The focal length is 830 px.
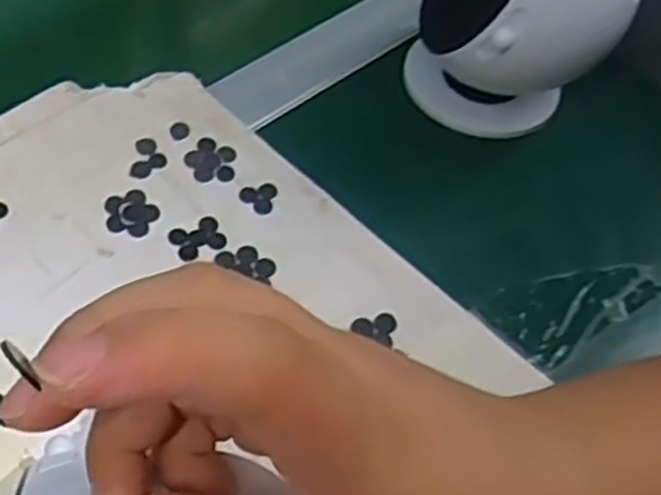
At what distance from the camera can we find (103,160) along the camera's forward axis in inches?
16.20

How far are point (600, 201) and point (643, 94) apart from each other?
3.18 inches

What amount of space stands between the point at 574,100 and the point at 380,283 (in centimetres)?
17.3

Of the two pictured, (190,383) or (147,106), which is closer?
(190,383)

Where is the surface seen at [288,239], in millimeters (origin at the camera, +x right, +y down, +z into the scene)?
(-21, -4, 402)

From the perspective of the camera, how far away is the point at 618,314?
0.406m

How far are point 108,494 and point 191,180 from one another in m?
0.256

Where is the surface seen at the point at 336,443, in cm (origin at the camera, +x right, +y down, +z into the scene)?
(0.1, 3.4, 14.4)

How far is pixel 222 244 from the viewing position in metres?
0.397

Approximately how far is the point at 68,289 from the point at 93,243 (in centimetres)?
2.8

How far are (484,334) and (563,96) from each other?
166mm

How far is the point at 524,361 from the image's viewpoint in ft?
1.269

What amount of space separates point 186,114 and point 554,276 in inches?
7.98

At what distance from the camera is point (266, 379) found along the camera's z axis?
5.21 inches

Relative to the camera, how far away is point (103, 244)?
1.260 feet

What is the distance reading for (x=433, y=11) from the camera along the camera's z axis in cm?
44.4

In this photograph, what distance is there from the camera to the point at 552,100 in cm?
48.1

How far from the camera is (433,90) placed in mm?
487

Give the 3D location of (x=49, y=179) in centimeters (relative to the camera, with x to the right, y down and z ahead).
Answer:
(-13.9, -3.4, 39.9)
